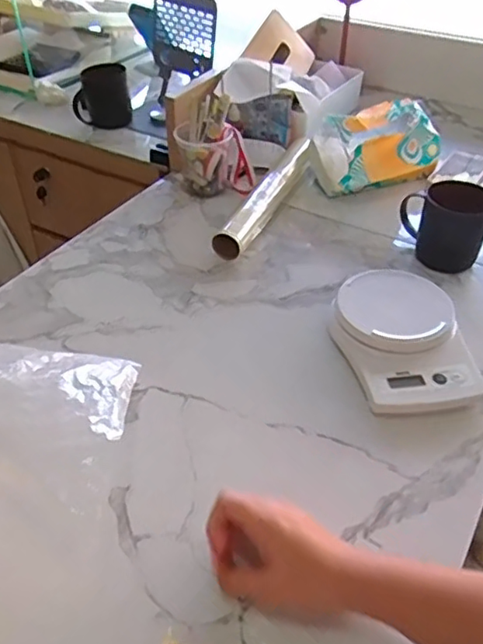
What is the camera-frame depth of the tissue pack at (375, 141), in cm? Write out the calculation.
Edges: (310, 164), (439, 134)
Actual size parallel to the image plane ≈ 21.1 cm
Size in the image = √((439 - 310)² + (164 - 134)²) = 132 px
Focal length ≈ 590 px
Depth = focal length · actual size / size in the image = 590 · 21.1 / 132 = 94.3 cm
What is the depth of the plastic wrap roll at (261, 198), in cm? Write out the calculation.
Edges: (310, 141), (216, 253)
Actual size parallel to the image plane ≈ 22.1 cm
Size in the image = √((310 - 216)² + (253 - 141)²) = 146 px
Depth = focal length · actual size / size in the image = 590 · 22.1 / 146 = 89.3 cm
